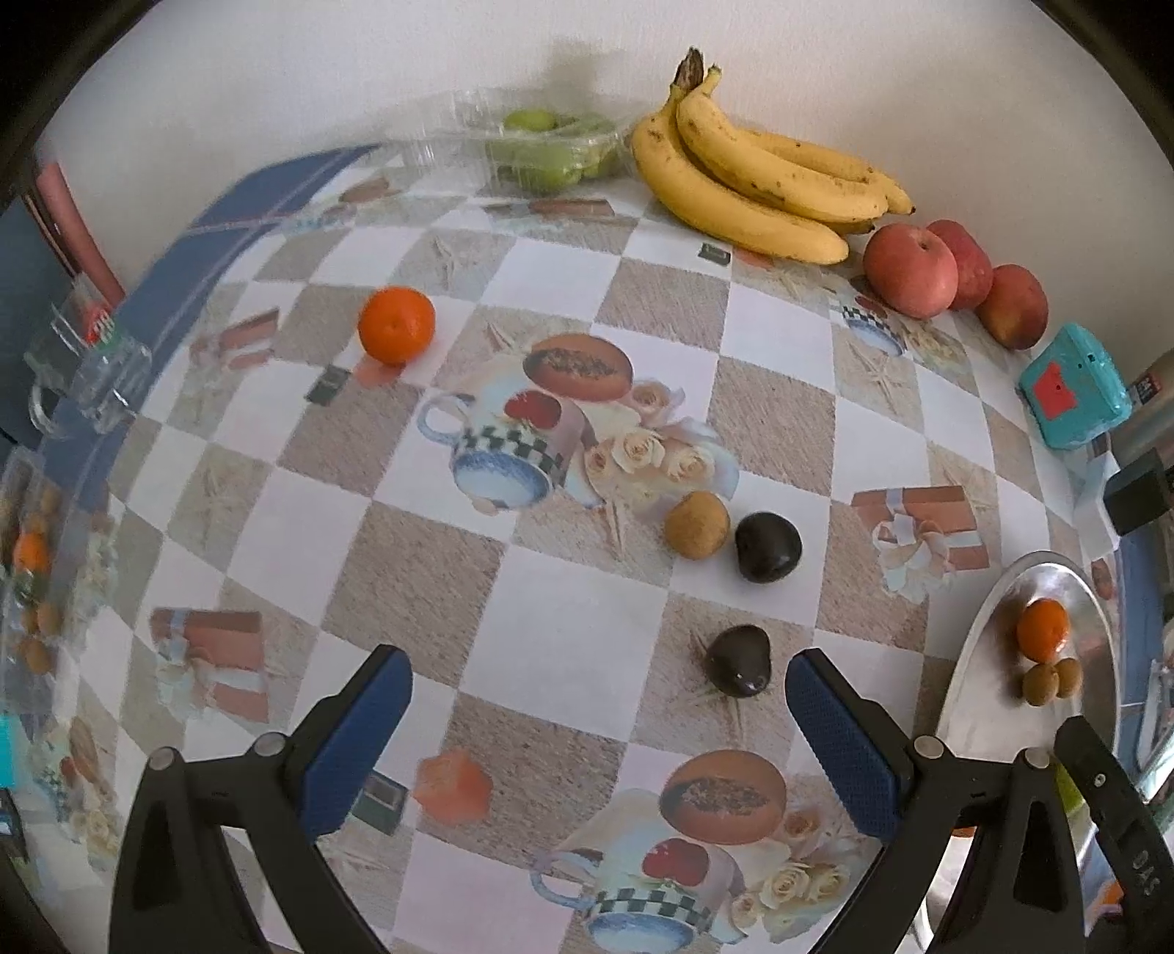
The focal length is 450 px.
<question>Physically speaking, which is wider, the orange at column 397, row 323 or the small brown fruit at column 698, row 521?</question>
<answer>orange</answer>
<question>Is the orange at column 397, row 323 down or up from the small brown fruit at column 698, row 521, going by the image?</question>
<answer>up</answer>
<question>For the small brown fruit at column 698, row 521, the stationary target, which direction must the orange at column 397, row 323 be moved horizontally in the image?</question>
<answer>right</answer>
